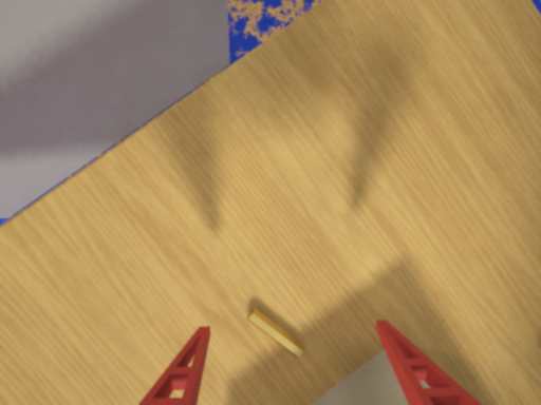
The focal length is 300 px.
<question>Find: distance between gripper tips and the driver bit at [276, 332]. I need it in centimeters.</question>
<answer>approx. 3.5 centimeters</answer>
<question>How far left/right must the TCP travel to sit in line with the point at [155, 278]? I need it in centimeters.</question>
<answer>7.0 centimeters to the left</answer>
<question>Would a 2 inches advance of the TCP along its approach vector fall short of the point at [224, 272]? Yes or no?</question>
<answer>no</answer>
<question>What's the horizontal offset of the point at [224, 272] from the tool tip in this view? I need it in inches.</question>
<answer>1.3 inches to the left</answer>
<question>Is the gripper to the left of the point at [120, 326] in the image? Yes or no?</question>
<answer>no</answer>
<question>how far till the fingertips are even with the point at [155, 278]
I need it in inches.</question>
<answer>approx. 1.4 inches</answer>
